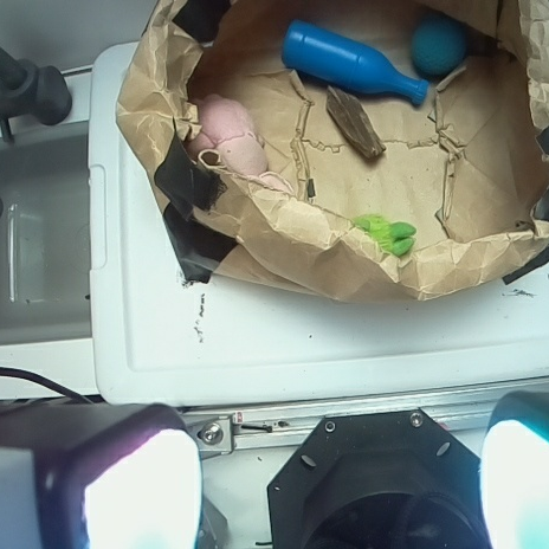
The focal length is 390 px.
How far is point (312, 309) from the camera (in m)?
0.29
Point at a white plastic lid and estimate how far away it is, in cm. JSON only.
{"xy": [322, 342], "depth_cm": 28.8}
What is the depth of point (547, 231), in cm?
17.4
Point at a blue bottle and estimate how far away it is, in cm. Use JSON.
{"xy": [348, 62], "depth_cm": 27.6}
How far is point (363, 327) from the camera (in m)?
0.29
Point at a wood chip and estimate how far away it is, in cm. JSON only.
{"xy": [355, 122], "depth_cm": 28.5}
